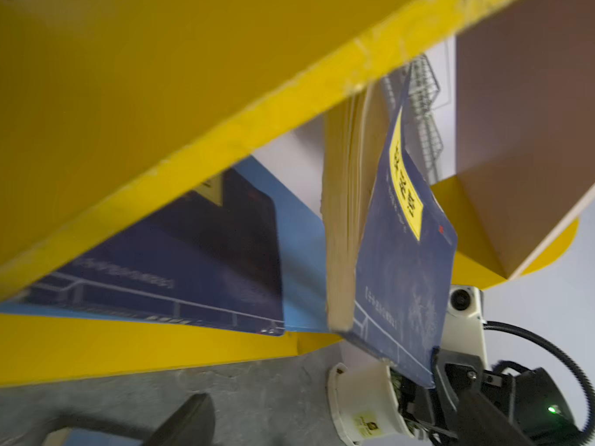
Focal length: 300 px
In the pointing direction, the distance still to close between the jaws and the label @ (410, 202) is 11.2 cm.
Laterally, the label @ (410, 202) lies away from the gripper tips by 5.2 cm to the right.
In my own camera frame, to point at the label @ (410, 202) I have to go up.
